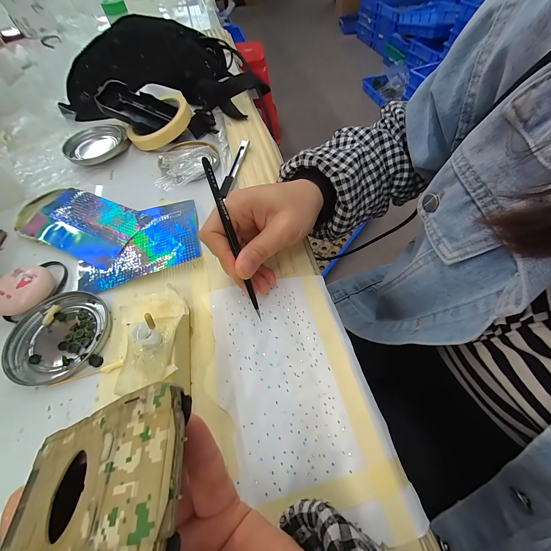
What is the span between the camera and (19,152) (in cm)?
37.9

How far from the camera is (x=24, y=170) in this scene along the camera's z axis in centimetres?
36.3

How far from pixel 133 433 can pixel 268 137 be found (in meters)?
0.40

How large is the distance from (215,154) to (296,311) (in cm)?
26.6

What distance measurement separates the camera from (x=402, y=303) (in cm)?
29.0

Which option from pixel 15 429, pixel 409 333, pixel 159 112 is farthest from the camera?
pixel 159 112

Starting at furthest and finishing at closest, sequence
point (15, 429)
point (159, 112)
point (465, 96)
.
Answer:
point (159, 112) → point (465, 96) → point (15, 429)

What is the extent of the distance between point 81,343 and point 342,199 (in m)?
0.26

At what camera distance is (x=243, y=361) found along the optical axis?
202 millimetres

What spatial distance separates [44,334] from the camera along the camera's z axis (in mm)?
223

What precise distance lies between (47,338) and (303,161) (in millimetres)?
278

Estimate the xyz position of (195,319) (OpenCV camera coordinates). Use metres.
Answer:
(-0.070, 0.038, 0.225)

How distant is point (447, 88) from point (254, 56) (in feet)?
5.26

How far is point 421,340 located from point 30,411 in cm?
33.2

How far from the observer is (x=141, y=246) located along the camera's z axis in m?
0.27

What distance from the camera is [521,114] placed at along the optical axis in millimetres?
157

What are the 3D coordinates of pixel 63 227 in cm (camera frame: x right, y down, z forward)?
(-22.6, -5.1, 27.4)

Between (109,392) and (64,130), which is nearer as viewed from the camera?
(109,392)

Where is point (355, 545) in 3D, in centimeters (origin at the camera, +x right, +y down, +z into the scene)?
(3.0, 9.9, 9.3)

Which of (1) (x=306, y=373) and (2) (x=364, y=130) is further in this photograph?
(2) (x=364, y=130)

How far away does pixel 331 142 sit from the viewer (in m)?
0.29

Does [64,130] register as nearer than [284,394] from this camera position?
No

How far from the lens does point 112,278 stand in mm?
251
